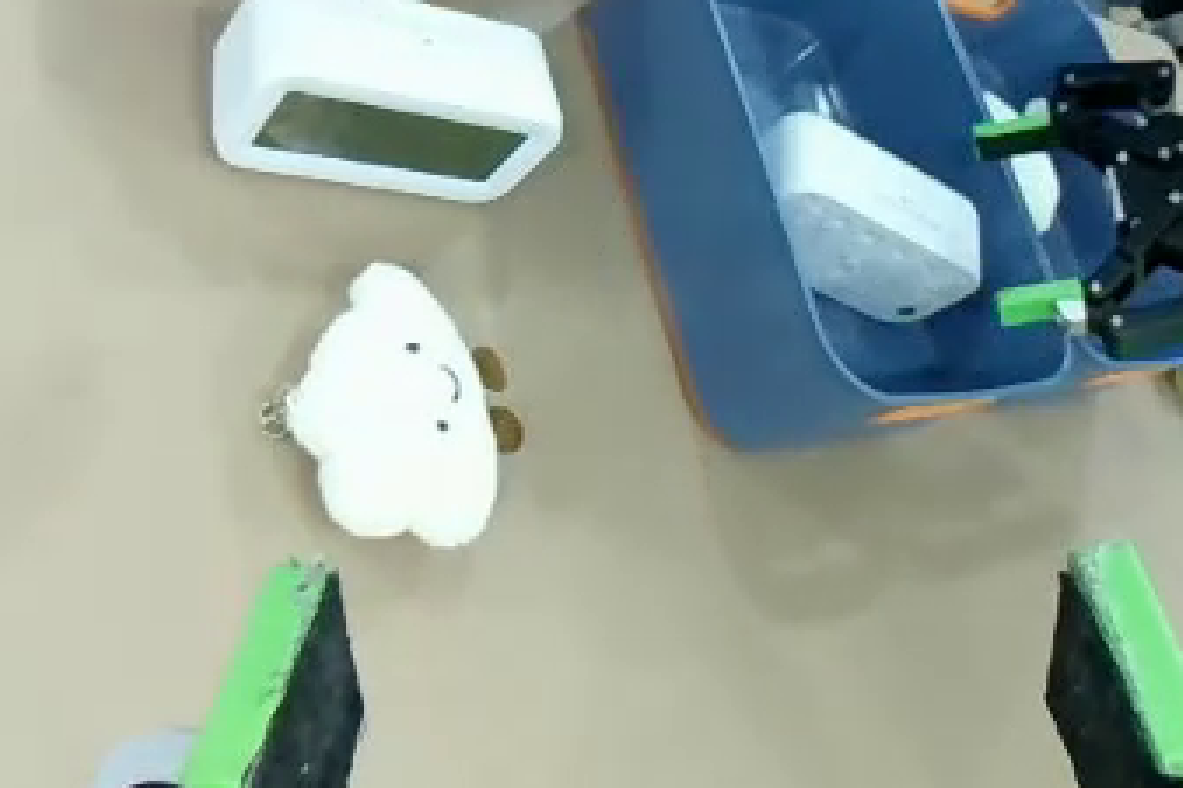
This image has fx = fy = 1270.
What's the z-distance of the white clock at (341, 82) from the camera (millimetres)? approximately 452 millimetres
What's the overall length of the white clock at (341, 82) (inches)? approximately 5.6 inches
